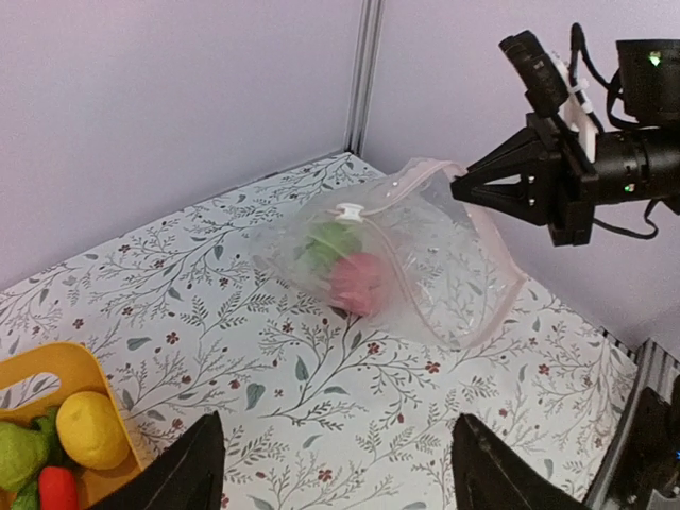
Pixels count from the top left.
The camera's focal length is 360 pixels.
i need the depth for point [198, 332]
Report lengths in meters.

The camera is 0.409 m from point [198, 332].

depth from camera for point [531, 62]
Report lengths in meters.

That's 0.173 m.

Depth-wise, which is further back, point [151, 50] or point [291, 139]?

Point [291, 139], by depth.

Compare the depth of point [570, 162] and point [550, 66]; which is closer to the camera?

Pretty sure it's point [550, 66].

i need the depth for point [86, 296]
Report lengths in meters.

0.420 m.

